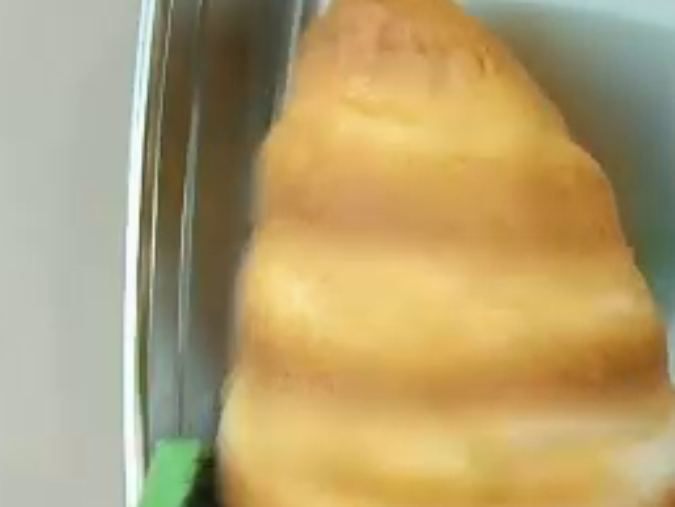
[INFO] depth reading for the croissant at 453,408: 11 cm
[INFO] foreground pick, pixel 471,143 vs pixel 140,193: Pixel 471,143
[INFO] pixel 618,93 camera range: 18 cm
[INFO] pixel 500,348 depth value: 11 cm
